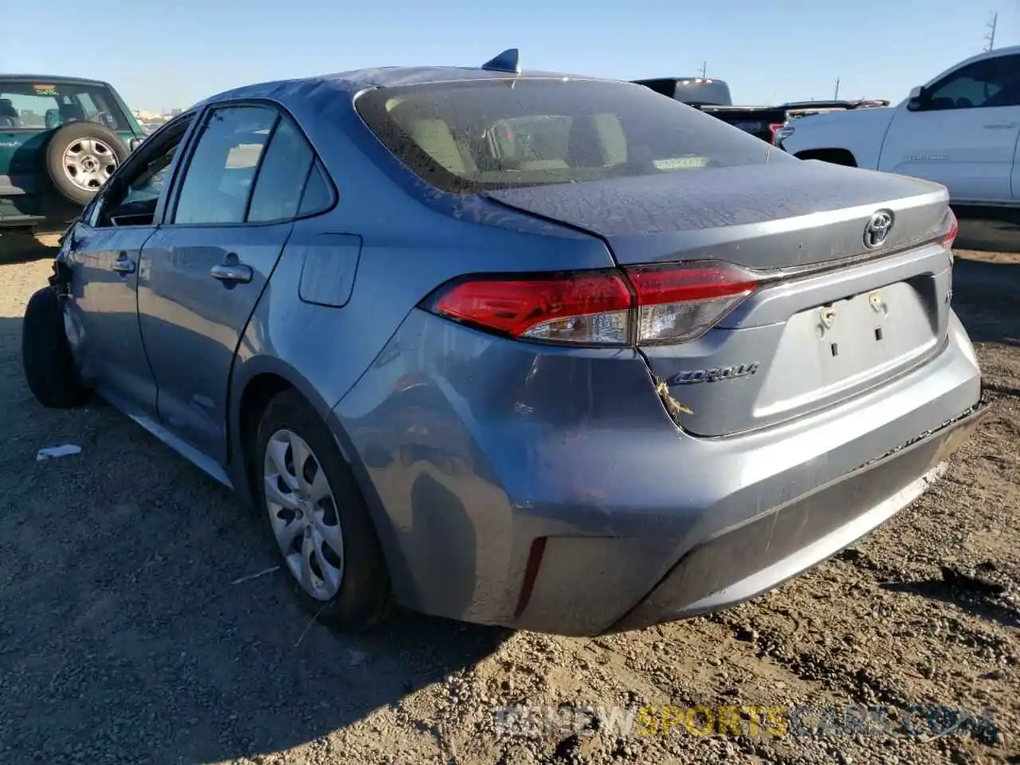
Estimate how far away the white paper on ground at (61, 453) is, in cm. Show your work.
Opposite edges: (36, 455), (81, 447)
Real span ≈ 22.1 cm
Span in the image = √((81 - 36)² + (455 - 447)²) = 46 px
Focal length ≈ 850 px
Distance = focal length · real span / span in the image = 850 · 22.1 / 46 = 408.4 cm
